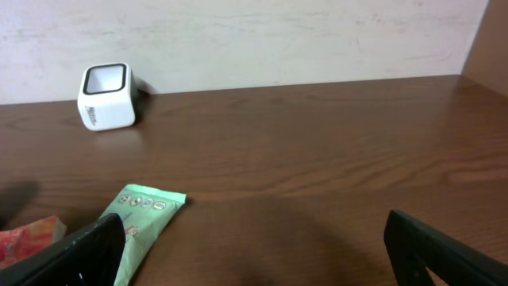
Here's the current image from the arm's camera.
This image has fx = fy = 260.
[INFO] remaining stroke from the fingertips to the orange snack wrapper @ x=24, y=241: 10.5 cm
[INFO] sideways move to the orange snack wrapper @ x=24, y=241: 21.3 cm to the left
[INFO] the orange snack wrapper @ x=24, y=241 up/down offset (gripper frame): 11.2 cm down
